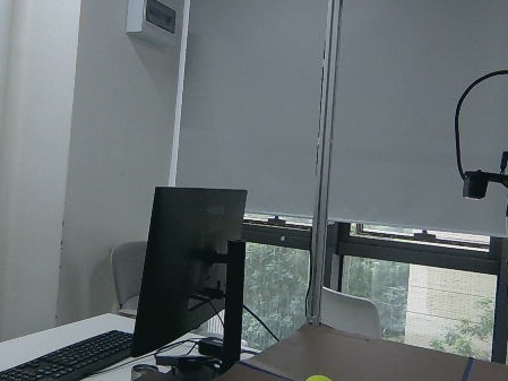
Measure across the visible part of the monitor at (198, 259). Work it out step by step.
Physical size ≈ 31.1 cm
Endpoints: (188, 332), (208, 188)
Apparent size = √((208 − 188)² + (332 − 188)²) = 145 px
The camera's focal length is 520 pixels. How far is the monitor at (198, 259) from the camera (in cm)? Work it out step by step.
Depth = focal length × physical size ÷ apparent size = 520 × 31.1 ÷ 145 = 111.5 cm
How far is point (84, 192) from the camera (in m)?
2.332
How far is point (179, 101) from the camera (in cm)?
295.3
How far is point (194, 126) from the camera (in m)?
2.929
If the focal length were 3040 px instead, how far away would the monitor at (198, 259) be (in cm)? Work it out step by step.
Depth = focal length × physical size ÷ apparent size = 3040 × 31.1 ÷ 145 = 652.0 cm
